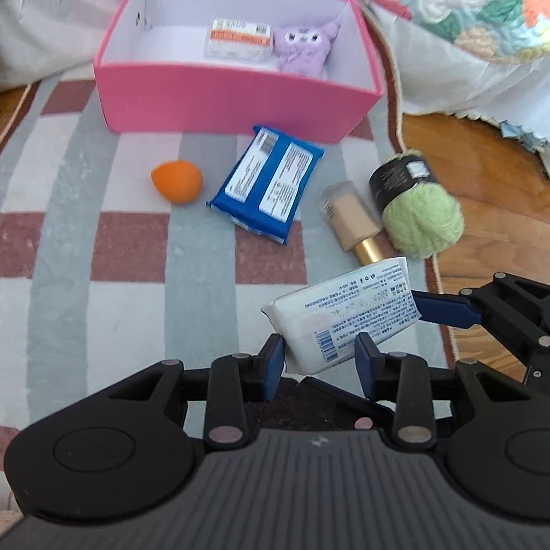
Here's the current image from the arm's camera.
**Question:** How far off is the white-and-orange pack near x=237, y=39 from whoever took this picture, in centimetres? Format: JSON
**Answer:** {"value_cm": 33.0}

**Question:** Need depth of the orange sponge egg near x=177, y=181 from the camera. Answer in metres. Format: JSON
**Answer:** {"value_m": 0.269}

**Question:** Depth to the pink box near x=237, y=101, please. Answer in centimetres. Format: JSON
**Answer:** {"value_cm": 28.4}

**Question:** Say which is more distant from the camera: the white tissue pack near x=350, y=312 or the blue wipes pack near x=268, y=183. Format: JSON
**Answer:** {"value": "blue wipes pack"}

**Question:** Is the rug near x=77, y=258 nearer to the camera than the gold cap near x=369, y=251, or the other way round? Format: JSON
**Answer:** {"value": "rug"}

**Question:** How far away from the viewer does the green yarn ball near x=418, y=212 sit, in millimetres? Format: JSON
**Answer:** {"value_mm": 316}

